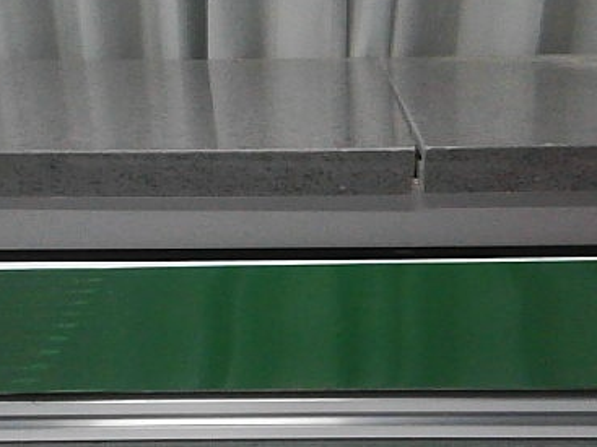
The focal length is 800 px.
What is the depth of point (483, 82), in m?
1.278
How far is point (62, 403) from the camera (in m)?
0.344
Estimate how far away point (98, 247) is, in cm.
69.7
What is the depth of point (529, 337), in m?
0.380
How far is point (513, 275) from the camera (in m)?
0.448
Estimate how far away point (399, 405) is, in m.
0.346
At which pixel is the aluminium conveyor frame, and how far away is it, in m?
(544, 418), 0.345 m
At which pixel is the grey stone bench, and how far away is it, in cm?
(562, 151), 63.4 cm
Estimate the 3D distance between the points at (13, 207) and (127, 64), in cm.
68.9
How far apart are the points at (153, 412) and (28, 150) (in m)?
0.386
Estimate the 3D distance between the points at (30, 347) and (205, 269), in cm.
12.0
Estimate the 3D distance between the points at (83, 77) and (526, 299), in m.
1.056
